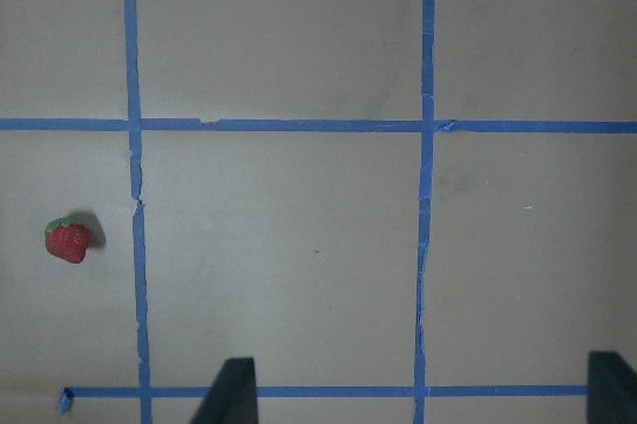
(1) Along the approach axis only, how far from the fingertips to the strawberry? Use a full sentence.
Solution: In the gripper's forward direction, the gap from the tips to the strawberry measures 26.7 cm.
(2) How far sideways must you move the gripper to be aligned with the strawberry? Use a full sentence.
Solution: I need to move sideways to line up with the strawberry, and the move is 26.2 cm to the left.
